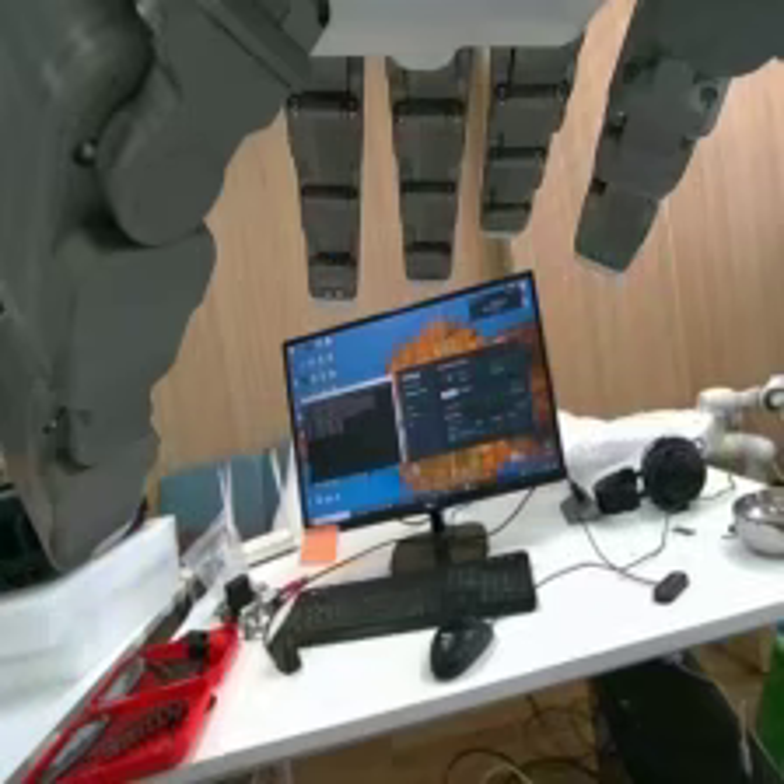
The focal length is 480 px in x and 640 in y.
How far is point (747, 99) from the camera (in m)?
2.611
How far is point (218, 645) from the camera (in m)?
0.815
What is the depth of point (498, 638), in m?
0.689
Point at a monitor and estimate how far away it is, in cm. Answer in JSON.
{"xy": [432, 407], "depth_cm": 99.7}
